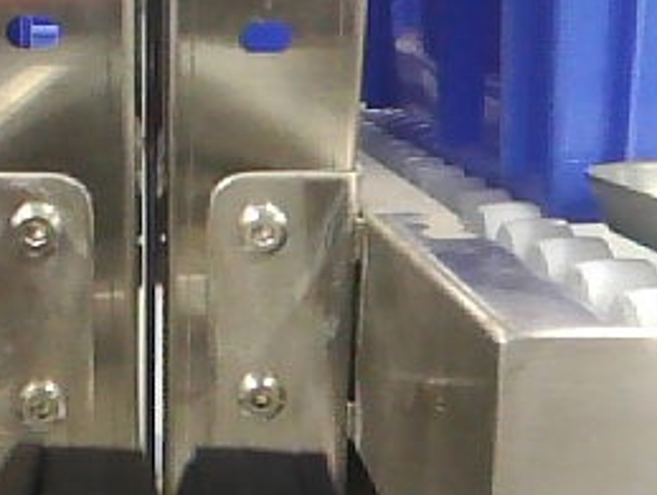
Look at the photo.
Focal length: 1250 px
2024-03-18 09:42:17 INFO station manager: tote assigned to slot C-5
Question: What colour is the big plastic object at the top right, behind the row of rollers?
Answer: It is blue.

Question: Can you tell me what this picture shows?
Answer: It shows two metal uprights with bolted plates beside a metal-edged track of pale rollers, with something blue and plastic behind.

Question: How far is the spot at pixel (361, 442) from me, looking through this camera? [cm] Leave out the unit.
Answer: 35.8

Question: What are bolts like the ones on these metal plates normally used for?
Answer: Fastening parts together

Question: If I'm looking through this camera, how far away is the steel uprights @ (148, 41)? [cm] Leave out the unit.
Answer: 31.4

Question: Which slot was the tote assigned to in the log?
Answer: The tote was assigned to slot C-5.

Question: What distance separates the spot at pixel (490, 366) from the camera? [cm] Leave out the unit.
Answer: 23.2

